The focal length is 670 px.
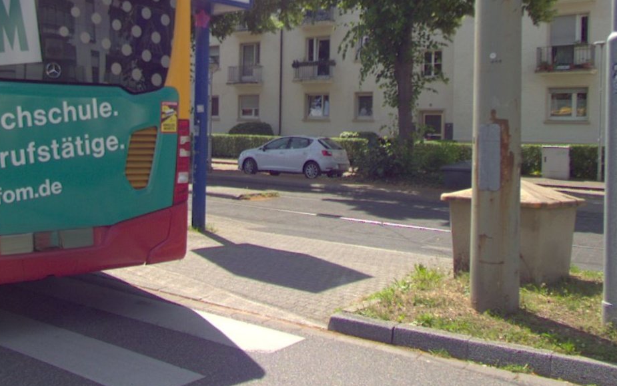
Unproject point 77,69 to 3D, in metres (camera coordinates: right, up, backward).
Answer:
(-1.64, 0.84, -4.50)

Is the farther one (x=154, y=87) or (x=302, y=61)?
(x=302, y=61)

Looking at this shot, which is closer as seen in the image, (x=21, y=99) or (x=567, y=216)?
(x=21, y=99)

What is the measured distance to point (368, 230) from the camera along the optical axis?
11021 mm

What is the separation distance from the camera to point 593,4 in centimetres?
2769

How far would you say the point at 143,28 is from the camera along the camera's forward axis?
483 centimetres

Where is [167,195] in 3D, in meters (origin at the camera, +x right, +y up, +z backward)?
(-1.12, -0.02, -5.18)

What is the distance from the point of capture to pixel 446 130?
31801 mm

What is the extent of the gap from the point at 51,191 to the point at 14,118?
22.0 inches

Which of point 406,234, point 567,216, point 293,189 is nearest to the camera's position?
point 567,216

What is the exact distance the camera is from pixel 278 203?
1412 cm

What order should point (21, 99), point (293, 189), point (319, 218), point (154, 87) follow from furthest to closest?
point (293, 189) > point (319, 218) > point (154, 87) > point (21, 99)

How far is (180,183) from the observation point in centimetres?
527

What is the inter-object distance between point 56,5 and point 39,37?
10.9 inches

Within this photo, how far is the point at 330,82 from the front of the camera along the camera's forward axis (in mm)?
34221

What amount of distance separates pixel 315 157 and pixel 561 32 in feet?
44.2

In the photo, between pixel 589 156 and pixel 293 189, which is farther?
pixel 589 156

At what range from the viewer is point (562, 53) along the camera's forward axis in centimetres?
2887

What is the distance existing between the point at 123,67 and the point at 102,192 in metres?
0.92

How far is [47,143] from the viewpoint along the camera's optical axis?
4.39 meters

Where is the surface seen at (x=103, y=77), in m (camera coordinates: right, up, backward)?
(-1.50, 0.81, -4.67)

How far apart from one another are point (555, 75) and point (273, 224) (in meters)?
21.2

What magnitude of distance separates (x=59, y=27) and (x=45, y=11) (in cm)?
16
